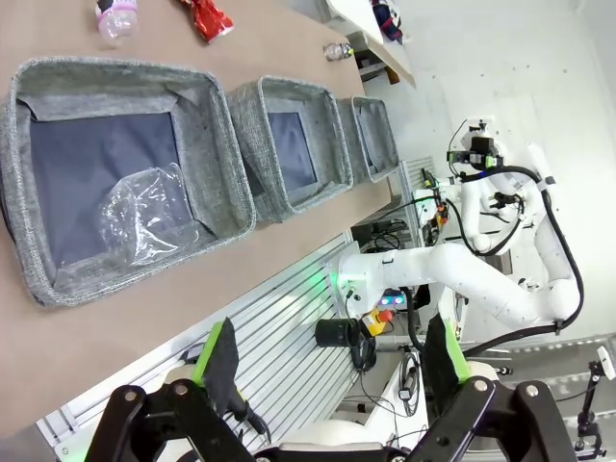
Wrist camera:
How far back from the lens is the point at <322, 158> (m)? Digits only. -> 0.750
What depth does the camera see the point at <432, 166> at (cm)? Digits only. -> 276.4
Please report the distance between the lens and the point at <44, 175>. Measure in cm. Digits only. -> 28.1
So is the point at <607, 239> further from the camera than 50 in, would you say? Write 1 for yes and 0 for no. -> 1
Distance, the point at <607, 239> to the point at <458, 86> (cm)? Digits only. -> 229.9
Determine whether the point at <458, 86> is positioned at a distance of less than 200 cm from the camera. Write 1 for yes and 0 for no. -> 0
